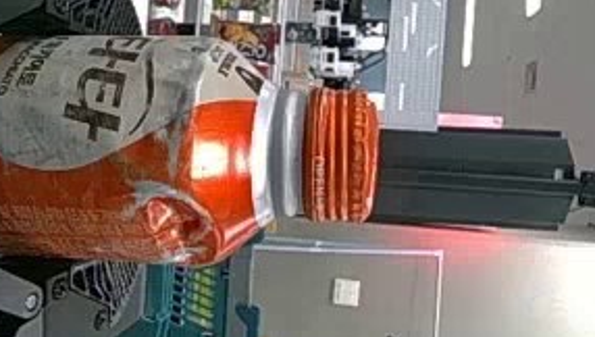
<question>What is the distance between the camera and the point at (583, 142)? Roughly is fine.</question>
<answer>Approximately 10 ft</answer>
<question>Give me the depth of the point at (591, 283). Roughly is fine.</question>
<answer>Approximately 7 ft</answer>
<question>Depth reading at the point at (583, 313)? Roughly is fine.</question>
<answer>Approximately 7 ft</answer>
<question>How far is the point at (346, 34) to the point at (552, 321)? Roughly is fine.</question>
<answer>Approximately 17 ft</answer>
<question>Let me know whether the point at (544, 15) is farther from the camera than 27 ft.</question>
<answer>No</answer>
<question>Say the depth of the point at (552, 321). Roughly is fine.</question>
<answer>Approximately 7 ft</answer>
